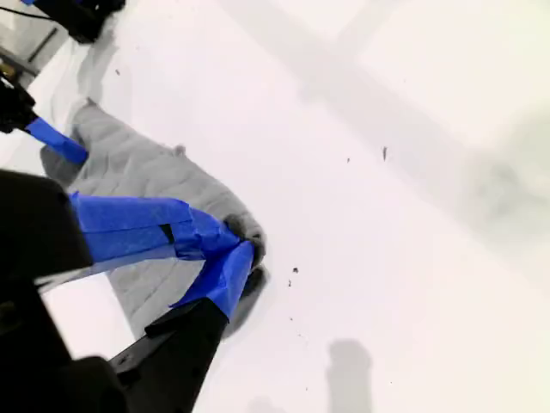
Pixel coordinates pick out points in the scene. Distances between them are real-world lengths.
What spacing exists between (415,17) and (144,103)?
0.231m

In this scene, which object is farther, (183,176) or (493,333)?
(183,176)

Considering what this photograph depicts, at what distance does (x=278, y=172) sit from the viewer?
0.243 m

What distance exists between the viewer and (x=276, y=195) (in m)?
0.237

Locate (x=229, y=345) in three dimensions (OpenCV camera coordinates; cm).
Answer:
(-2.7, 7.6, 21.2)

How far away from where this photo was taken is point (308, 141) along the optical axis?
0.242 meters

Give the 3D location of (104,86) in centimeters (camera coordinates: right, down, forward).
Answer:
(-17.6, -12.1, 39.6)

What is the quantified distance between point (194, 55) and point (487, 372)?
1.013 feet

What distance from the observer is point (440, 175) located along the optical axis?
0.195 m

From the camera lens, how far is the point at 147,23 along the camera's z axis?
39.8 cm

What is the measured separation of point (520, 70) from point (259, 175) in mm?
153

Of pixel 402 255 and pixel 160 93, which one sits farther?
pixel 160 93

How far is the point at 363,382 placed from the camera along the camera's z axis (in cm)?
17.0

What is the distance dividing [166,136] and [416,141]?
19.7cm

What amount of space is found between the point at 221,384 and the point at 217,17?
0.957 feet

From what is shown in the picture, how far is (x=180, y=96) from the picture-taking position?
1.063 feet

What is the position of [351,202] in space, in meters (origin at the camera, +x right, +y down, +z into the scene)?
(0.040, -0.002, 0.212)

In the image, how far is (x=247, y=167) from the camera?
0.257 m

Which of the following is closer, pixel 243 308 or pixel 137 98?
pixel 243 308

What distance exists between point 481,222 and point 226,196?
0.148 m

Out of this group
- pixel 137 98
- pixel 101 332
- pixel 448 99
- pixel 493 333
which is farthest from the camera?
pixel 137 98

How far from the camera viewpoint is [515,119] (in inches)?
7.40

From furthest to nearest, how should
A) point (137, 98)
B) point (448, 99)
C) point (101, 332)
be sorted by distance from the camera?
point (137, 98) > point (101, 332) > point (448, 99)
